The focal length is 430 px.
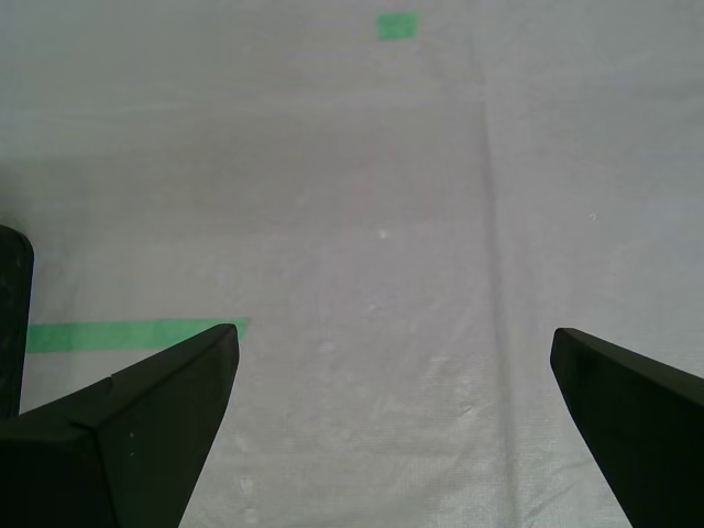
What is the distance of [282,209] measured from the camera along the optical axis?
0.285 meters

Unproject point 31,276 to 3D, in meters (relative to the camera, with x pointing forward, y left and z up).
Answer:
(0.282, 0.221, -0.007)

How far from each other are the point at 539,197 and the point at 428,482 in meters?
0.194

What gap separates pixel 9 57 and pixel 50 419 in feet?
1.211

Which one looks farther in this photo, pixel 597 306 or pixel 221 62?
pixel 221 62

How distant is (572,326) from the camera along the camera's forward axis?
267 millimetres

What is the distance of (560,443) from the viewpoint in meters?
0.257

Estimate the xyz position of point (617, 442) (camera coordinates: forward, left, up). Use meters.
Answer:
(0.083, -0.051, -0.035)

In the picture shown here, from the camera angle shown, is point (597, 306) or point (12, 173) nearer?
point (597, 306)

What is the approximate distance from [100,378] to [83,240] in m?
0.094

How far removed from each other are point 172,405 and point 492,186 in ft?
0.826

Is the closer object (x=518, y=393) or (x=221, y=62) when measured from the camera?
(x=518, y=393)

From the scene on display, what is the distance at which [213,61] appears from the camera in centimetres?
30.2

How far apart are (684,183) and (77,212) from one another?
41.0 cm

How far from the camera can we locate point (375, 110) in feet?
0.958

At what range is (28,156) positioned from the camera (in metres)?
0.297

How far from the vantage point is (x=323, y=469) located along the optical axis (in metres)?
0.260

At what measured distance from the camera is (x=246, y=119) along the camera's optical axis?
295 millimetres

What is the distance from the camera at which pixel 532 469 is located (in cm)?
25.6

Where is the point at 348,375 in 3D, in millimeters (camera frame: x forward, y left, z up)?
(268, 7, -69)

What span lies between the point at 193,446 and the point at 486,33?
0.317 m
